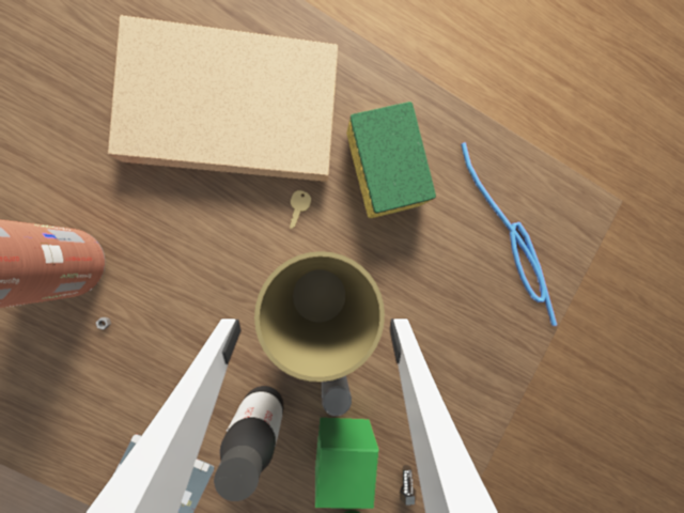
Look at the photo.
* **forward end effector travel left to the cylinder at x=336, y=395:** 5.8 centimetres
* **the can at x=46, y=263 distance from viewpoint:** 22.4 centimetres
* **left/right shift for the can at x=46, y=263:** left: 21.2 centimetres
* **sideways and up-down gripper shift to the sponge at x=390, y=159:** right: 6.1 centimetres, up: 3.4 centimetres
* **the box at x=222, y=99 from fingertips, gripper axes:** left: 9.8 centimetres, up: 8.2 centimetres, forward: 21.7 centimetres
